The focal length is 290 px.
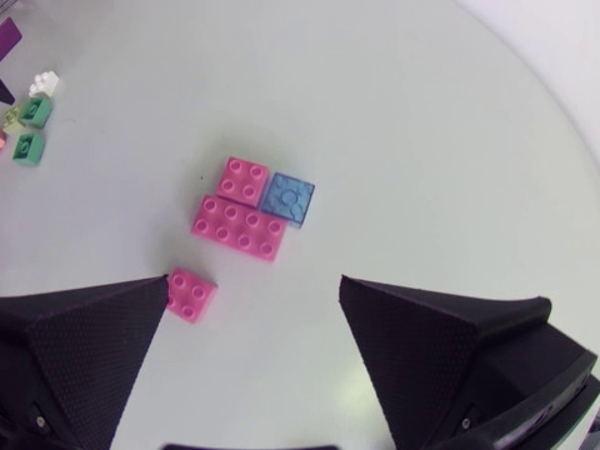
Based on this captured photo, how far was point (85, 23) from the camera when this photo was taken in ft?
0.808

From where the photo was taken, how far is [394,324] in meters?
0.081

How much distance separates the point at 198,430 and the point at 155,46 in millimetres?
384

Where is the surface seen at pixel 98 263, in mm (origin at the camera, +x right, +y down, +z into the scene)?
(-167, 35, 194)

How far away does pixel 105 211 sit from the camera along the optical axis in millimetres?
203

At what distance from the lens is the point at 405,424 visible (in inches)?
2.69

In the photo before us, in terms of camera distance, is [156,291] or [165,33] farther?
[165,33]

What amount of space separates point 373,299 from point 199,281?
0.130 metres

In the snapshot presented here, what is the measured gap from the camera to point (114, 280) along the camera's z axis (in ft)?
0.634

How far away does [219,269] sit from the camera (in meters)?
0.205

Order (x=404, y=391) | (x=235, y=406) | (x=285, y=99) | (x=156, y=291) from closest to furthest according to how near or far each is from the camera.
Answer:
(x=404, y=391), (x=156, y=291), (x=235, y=406), (x=285, y=99)

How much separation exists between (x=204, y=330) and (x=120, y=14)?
41.1 cm

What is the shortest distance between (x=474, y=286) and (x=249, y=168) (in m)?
0.224

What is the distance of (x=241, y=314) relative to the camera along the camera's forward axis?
0.201 meters

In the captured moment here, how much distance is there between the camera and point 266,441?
182mm

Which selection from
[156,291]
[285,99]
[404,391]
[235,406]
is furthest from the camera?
[285,99]

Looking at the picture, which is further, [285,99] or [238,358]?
[285,99]

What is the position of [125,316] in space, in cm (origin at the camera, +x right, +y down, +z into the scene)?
(-5.1, 2.9, 7.1)

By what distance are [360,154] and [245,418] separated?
9.29 inches

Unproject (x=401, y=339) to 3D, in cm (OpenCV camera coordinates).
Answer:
(3.1, 3.4, 7.7)

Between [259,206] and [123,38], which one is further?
[123,38]

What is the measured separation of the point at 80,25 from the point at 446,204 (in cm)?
52.6

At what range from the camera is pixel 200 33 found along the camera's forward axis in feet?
0.818
